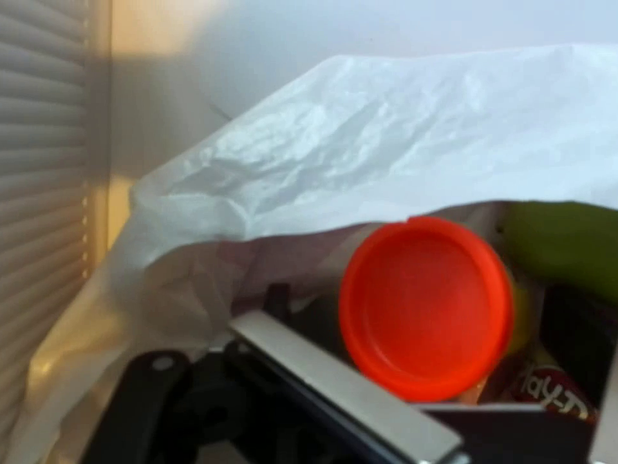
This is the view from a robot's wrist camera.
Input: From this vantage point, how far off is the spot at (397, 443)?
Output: 7.1 cm.
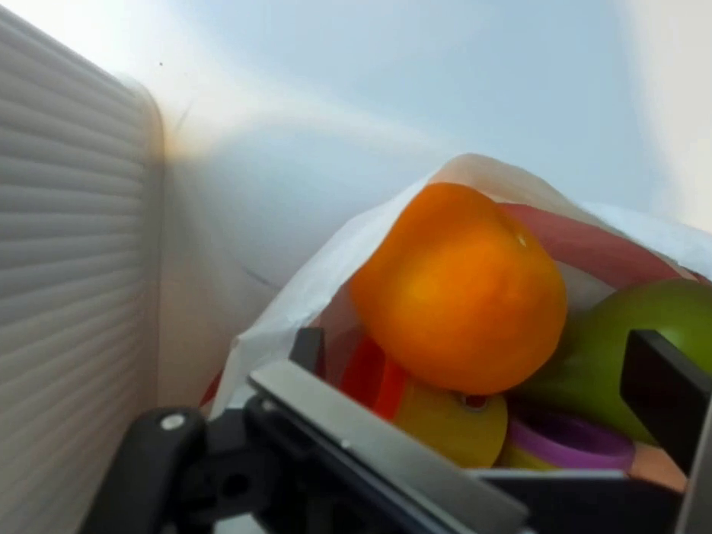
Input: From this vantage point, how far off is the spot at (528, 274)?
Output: 16.8 cm.
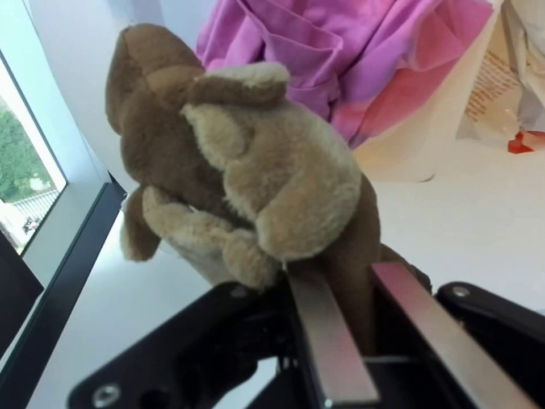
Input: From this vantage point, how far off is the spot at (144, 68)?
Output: 13.3 cm.
